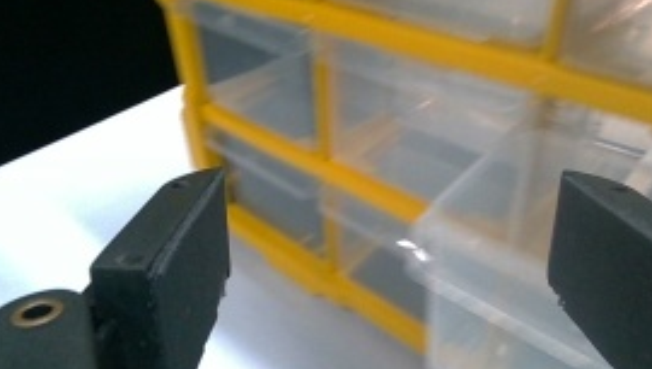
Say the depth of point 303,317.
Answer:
Looks like 373 mm.
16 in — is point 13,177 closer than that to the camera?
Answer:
no
